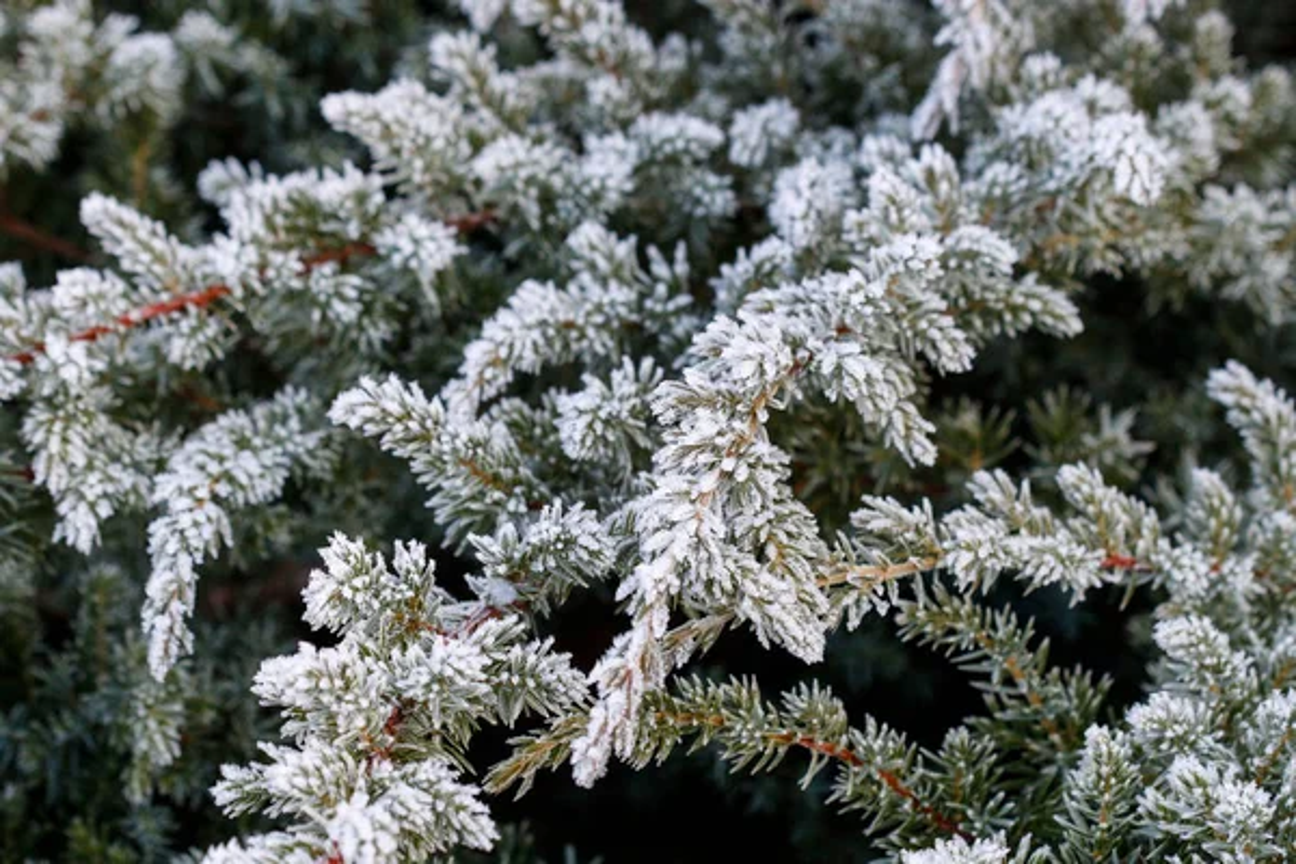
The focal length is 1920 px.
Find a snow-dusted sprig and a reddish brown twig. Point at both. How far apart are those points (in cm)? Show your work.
Snow-dusted sprig: pixel (744, 474), depth: about 37.6 cm
Reddish brown twig: pixel (880, 774), depth: about 41.0 cm
Difference across the image: about 7.2 cm
Depth difference = 41.0 - 37.6 = 3.4 cm
Total distance = sqrt(difference across the image^2 + depth difference^2) = sqrt(7.2^2 + 3.4^2) = 8.0 cm
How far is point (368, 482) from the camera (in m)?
0.485
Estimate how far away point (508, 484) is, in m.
0.420
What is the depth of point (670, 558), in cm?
36.5
